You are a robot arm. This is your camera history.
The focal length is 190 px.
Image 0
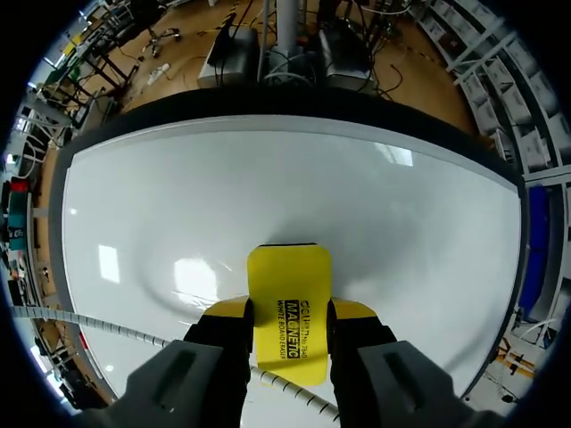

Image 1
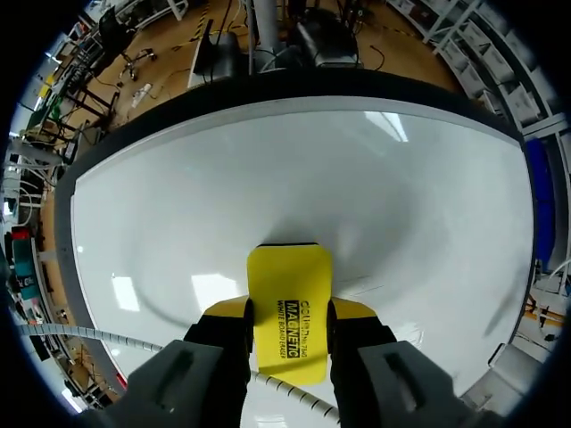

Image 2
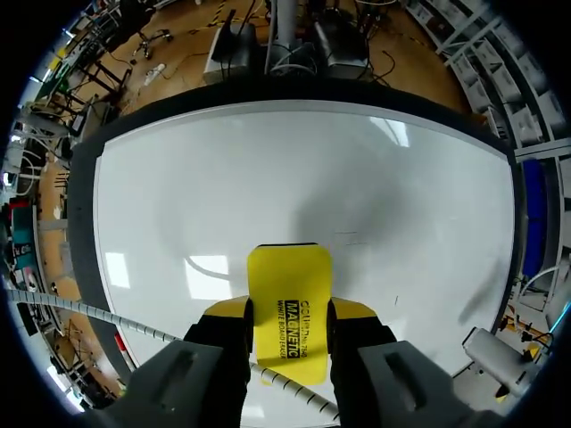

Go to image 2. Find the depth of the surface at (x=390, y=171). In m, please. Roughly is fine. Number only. 0.19
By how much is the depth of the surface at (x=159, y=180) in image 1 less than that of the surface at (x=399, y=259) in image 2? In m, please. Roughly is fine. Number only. 0.06
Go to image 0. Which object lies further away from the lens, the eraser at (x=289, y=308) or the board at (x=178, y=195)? board
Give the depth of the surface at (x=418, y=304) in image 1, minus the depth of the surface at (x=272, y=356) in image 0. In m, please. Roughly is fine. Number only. 0.04
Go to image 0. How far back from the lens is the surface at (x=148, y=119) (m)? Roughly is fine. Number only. 0.15
